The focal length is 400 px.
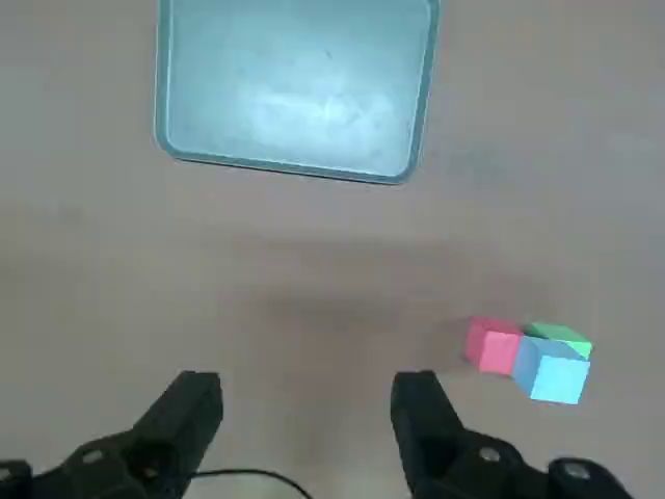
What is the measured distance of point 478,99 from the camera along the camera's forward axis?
53.6cm

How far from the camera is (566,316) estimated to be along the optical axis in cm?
60.3

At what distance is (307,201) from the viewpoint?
0.56m

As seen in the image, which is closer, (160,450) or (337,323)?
(160,450)

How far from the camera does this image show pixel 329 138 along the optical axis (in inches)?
21.33

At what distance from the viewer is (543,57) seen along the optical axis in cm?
52.7

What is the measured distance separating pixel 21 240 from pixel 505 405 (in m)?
0.76

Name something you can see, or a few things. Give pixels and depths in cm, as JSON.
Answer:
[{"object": "small pinkish-red matte foam cube", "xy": [490, 348], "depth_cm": 54.6}, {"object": "small light-blue matte foam cube", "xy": [551, 373], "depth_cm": 49.1}, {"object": "small bright-green matte foam cube", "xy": [561, 338], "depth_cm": 55.3}]

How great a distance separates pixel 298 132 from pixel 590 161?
407 millimetres

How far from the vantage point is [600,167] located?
55.8 centimetres

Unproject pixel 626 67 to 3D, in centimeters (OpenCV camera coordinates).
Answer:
(38.7, -24.9, 53.1)

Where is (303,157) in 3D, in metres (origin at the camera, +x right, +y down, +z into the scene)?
(-0.043, -0.131, 0.546)

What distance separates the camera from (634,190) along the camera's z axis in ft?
1.86

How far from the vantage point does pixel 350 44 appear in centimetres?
51.9

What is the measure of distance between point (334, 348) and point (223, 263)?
20.5cm

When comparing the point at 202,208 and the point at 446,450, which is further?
the point at 202,208

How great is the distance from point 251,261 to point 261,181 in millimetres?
114

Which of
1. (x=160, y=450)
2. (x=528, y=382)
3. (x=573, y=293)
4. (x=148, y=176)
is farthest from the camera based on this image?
(x=573, y=293)
